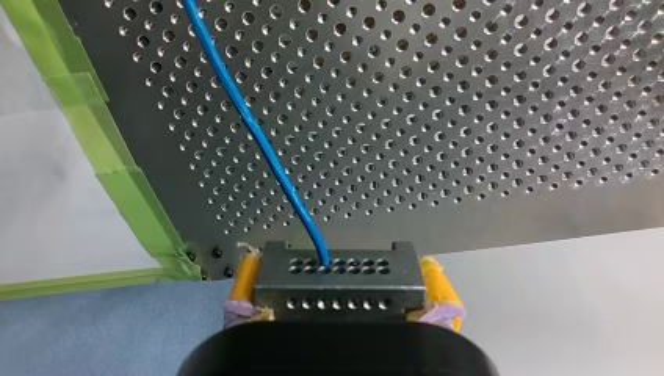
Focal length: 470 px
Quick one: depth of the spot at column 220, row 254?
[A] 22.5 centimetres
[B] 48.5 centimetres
B

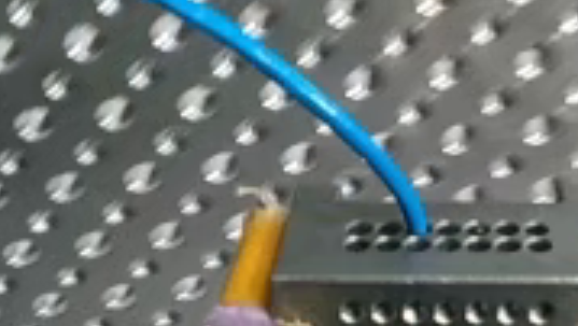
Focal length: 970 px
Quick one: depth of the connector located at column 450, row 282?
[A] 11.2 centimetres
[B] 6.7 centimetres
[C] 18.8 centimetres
A

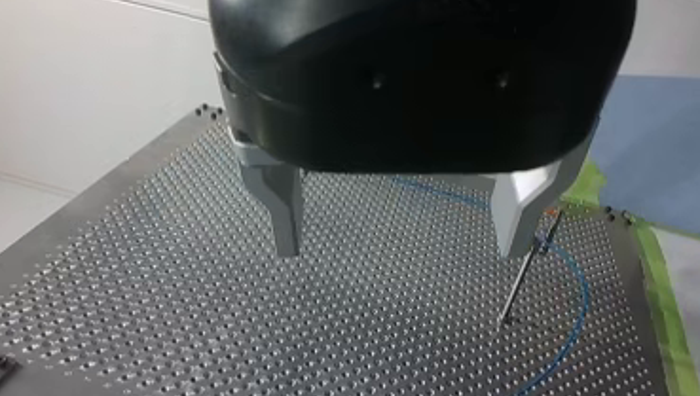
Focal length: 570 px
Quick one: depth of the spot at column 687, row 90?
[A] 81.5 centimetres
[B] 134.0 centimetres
B

